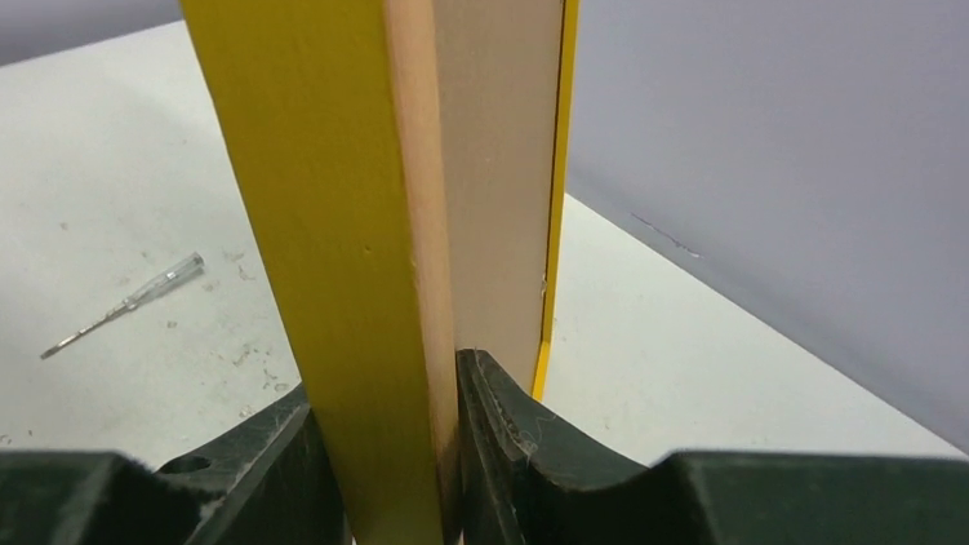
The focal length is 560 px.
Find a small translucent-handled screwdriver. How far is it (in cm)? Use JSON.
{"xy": [174, 278], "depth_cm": 46.3}
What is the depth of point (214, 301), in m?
0.460
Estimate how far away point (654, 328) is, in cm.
58.4
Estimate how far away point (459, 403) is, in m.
0.110
